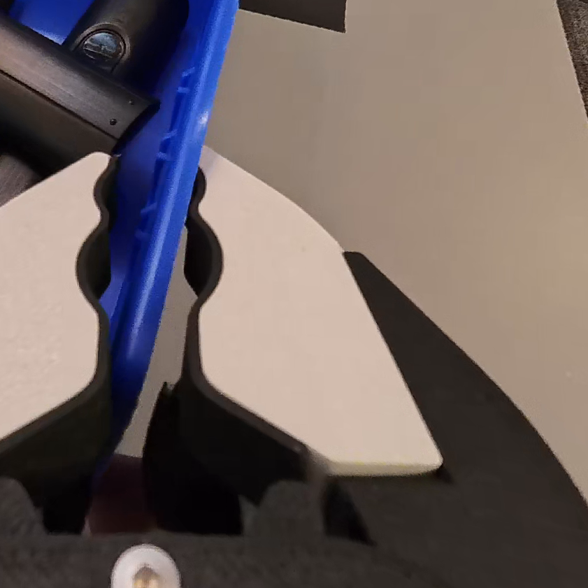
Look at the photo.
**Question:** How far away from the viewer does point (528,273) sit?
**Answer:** About 0.253 m

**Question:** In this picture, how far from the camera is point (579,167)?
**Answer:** About 0.287 m

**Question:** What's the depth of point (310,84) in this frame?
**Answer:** About 0.263 m

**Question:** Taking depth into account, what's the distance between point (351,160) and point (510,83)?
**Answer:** About 0.105 m

